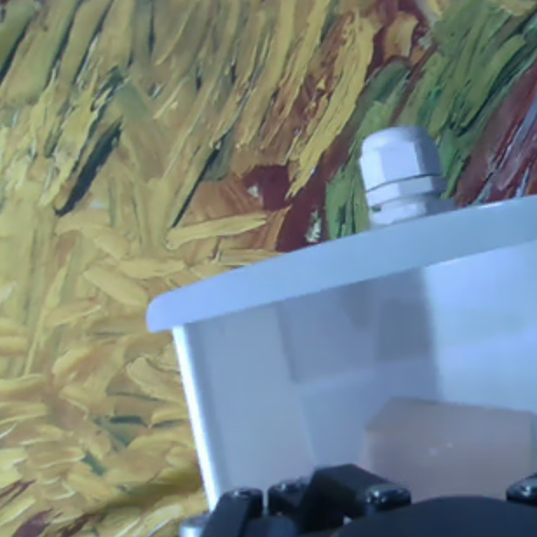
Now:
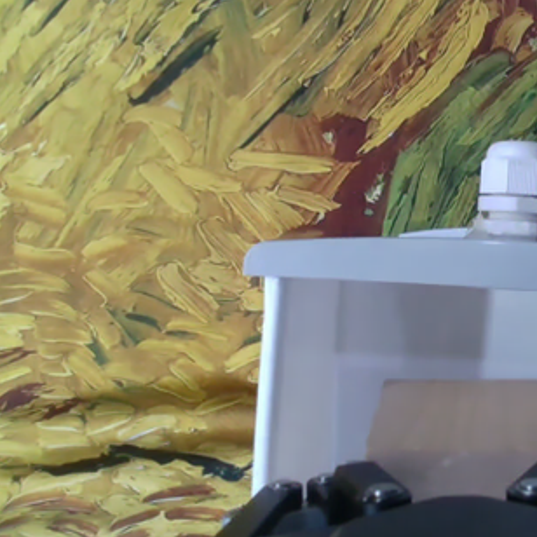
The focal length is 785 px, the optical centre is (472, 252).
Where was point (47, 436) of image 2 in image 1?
out of view
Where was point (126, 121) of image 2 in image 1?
[58, 233]
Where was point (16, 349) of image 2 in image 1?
[16, 483]
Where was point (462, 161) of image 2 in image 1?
hidden
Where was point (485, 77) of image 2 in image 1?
[387, 88]
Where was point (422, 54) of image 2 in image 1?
[320, 85]
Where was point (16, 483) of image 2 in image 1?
out of view
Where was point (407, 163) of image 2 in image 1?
[336, 193]
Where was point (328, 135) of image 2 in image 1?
[253, 189]
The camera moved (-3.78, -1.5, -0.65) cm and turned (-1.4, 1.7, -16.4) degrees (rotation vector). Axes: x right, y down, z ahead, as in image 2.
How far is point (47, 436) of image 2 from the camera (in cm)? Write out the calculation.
Match in image 1: out of view, so can't triangulate
Depth: about 44.0 cm
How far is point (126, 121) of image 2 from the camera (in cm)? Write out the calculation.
Match in image 1: (58, 233)
Lens distortion: small
Corrected for the turn = (58, 233) rotated by (1.4, -1.7, 16.4) degrees = (52, 92)
Shift in x = 52 - 126 = -74 px
Pixels from centre = 52 - 472 = -420 px
Depth = (focal length * move right - pixels from centre * move ahead) / shift = (785 * (-3.78) - (-420) * (-0.65)) / (-74) = (-2967.3 - 273) / (-74) = -3240.3 / (-74) = 43.8 cm
